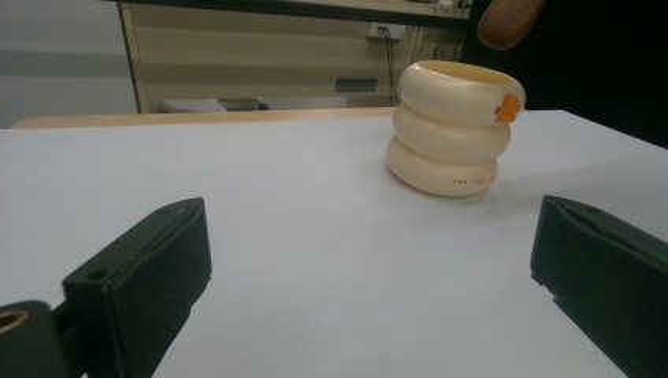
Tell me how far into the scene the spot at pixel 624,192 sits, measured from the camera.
About 347 millimeters.

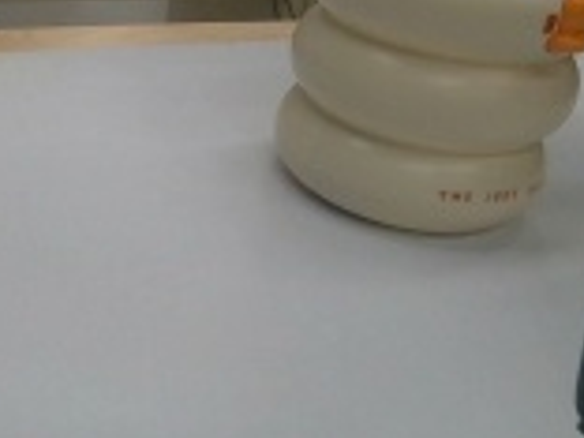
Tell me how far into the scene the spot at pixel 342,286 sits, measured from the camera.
About 274 millimeters.

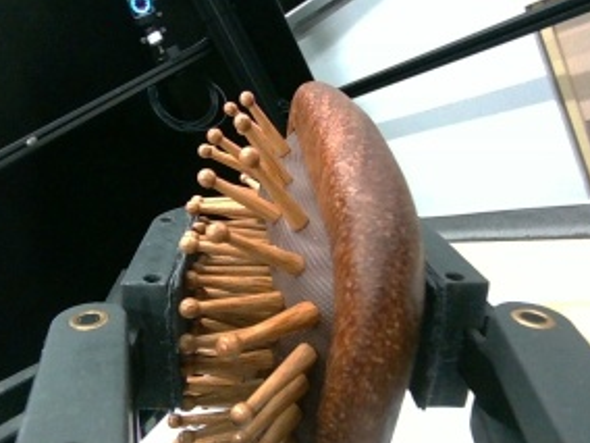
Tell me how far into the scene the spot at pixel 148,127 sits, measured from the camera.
About 1371 millimeters.

